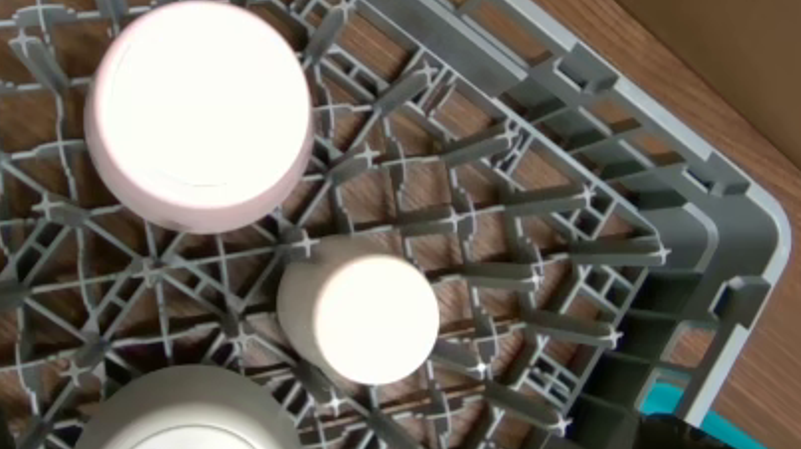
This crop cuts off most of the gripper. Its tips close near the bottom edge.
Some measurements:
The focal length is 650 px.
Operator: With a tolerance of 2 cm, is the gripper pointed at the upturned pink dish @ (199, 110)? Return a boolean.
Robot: False
